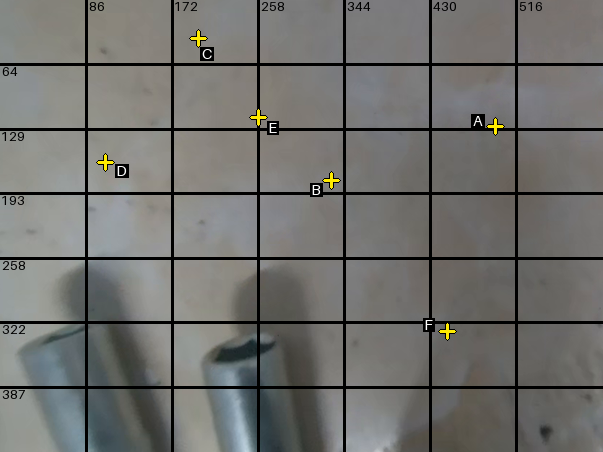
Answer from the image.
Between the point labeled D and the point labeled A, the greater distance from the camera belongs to the point labeled D.
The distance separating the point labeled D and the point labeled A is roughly 3in.
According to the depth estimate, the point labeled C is 4in from the camera.
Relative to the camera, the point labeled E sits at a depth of 4in.
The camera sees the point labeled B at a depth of 4in.
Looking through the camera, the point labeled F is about 4in away.
